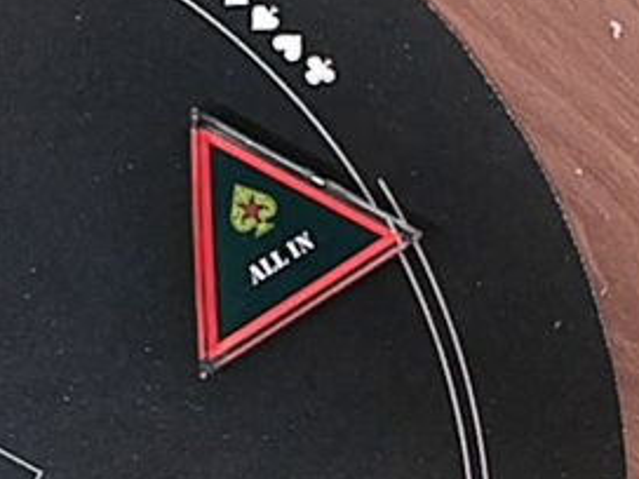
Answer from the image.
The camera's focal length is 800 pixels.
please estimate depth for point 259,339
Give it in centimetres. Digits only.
20.7
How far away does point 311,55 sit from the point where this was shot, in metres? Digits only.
0.223
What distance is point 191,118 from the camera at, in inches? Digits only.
8.4
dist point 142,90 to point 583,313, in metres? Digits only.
0.142
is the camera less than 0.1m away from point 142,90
no
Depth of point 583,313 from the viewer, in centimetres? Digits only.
22.7
